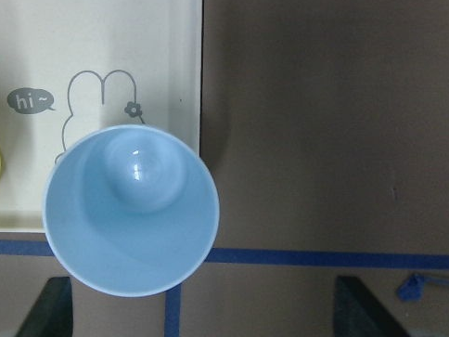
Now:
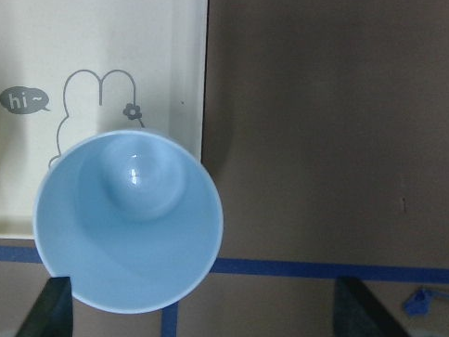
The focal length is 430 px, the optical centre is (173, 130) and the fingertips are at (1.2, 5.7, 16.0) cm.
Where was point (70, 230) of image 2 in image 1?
[77, 222]
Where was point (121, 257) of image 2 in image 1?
[124, 247]
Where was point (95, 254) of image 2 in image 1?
[100, 245]
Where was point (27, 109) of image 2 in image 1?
[33, 109]
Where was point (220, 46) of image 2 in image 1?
[215, 46]
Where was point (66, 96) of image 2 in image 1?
[70, 96]
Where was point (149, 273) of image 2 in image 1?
[151, 260]
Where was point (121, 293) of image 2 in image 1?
[125, 278]
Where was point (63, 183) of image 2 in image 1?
[69, 177]
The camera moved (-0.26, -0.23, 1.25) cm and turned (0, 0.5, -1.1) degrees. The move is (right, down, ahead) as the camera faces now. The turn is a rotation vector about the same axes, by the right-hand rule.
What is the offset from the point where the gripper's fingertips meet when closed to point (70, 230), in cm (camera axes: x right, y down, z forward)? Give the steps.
Same point in image 1: (77, 222)
Lens distortion: small
Without the rotation = (77, 222) rotated by (0, -0.5, 1.1) degrees = (71, 220)
Parallax in y = 220 − 230 = -10 px
Pixels from centre = 220 − 130 = 90 px
Depth = (focal length × move down − pixels from centre × move ahead) / parallax = (430 × (-0.23) − 90 × 1.25) / (-10) = (-98.9 − 112.5) / (-10) = -211.4 / (-10) = 21.1 cm
Right of the camera = (x − centre x) × depth / focal length = (70 − 173) × 21.1 / 430 = -5.1 cm
Down from the camera = (y − centre y) × depth / focal length = (230 − 130) × 21.1 / 430 = 4.9 cm
Offset = (right, down, depth) − fingertips = (-5.1, 4.9, 21.1) − (1.2, 5.7, 16.0) = (-6.3, -0.8, 5.1) cm
Would the fingertips close on that exact spot? no
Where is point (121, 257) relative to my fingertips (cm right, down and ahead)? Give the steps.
Same point in image 1: (124, 247)
Lens distortion: small
Without the rotation = (124, 247) rotated by (0, -0.5, 1.1) degrees = (118, 246)
Parallax in y = 246 − 257 = -11 px
Pixels from centre = 246 − 130 = 116 px
Depth = (focal length × move down − pixels from centre × move ahead) / parallax = (430 × (-0.23) − 116 × 1.25) / (-11) = (-98.9 − 145) / (-11) = -243.9 / (-11) = 22.2 cm
Right of the camera = (x − centre x) × depth / focal length = (121 − 173) × 22.2 / 430 = -2.7 cm
Down from the camera = (y − centre y) × depth / focal length = (257 − 130) × 22.2 / 430 = 6.6 cm
Offset = (right, down, depth) − fingertips = (-2.7, 6.6, 22.2) − (1.2, 5.7, 16.0) = (-3.9, 0.9, 6.2) cm
Would the fingertips close on that exact spot? no
